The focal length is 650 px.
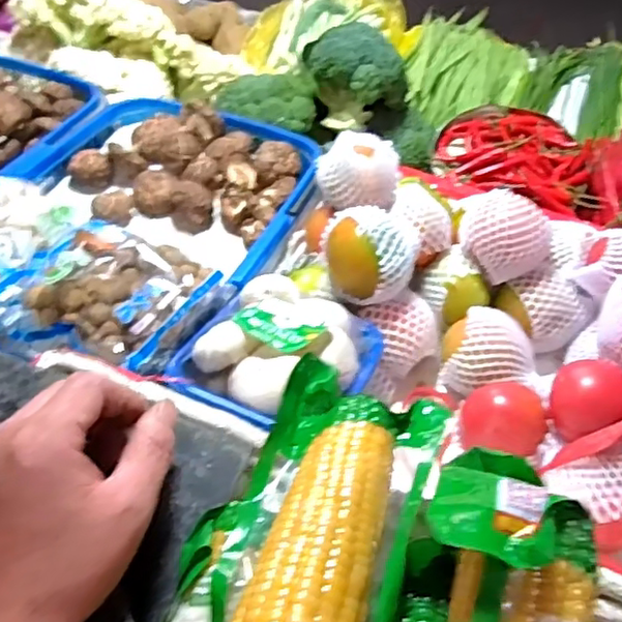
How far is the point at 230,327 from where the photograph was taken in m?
0.447

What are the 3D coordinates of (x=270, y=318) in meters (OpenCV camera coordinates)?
(-0.027, 0.004, 0.463)

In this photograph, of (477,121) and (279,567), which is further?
(477,121)

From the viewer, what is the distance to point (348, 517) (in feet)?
0.991

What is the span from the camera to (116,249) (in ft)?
1.568

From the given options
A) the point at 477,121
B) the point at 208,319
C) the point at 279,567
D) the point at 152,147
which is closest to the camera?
the point at 279,567

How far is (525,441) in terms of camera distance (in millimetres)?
466

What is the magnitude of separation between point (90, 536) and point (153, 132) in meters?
0.465

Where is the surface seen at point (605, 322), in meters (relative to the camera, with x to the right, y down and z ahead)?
(0.229, 0.008, 0.489)

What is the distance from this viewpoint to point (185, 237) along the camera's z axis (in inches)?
24.59

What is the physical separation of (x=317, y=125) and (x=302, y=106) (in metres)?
0.061

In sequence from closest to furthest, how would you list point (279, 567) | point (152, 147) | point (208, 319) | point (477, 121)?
1. point (279, 567)
2. point (208, 319)
3. point (152, 147)
4. point (477, 121)

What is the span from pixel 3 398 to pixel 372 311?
10.55 inches

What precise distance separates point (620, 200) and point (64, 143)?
589 mm

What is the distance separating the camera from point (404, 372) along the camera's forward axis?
21.03 inches

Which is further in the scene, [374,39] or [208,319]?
[374,39]

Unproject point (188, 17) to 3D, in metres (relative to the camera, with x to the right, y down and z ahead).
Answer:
(-0.199, -0.483, 1.051)

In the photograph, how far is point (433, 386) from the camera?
21.74 inches

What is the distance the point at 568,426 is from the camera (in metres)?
0.452

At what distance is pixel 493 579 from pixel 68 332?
326mm

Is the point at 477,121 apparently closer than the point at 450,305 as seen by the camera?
No

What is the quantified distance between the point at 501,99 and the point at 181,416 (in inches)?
32.23

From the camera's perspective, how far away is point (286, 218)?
58.5 cm
